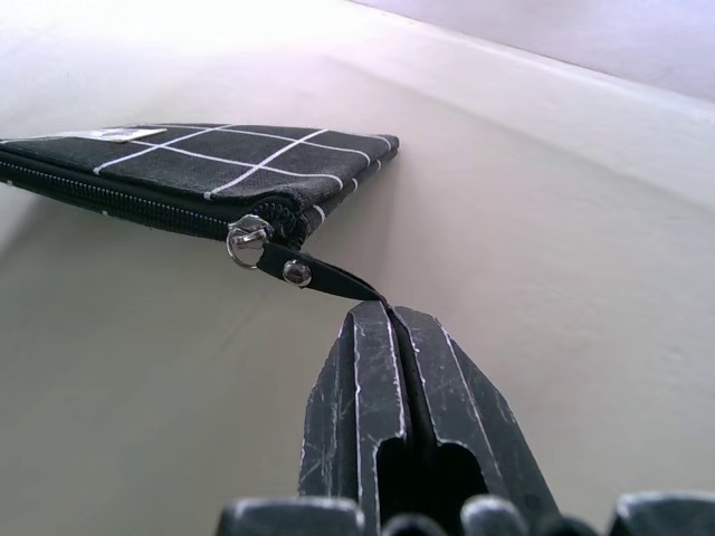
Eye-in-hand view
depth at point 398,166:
21.2 cm
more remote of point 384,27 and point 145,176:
Point 384,27
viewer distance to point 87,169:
12.4 cm
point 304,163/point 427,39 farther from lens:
Point 427,39
